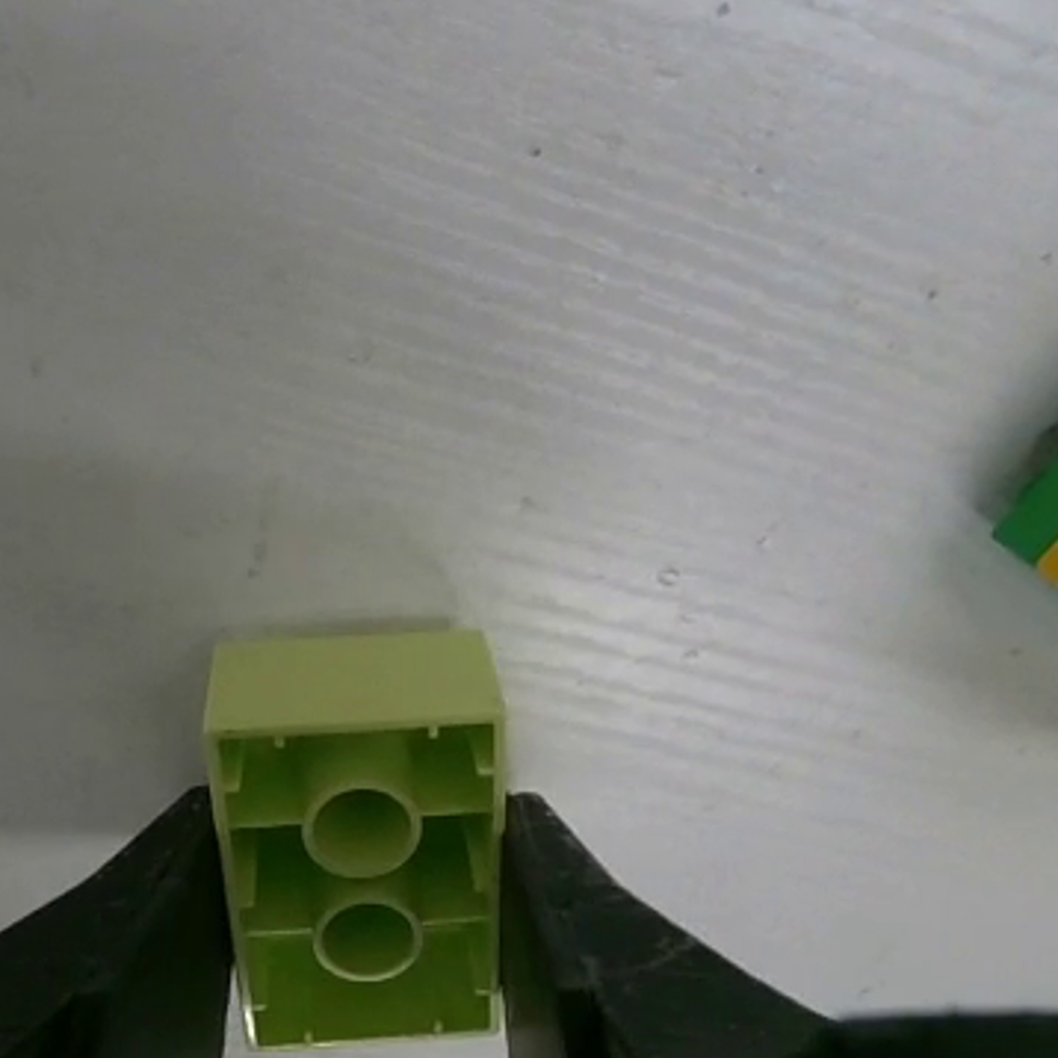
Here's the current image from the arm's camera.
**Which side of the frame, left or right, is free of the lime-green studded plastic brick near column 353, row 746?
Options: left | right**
right

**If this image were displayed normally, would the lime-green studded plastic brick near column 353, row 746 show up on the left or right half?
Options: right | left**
left

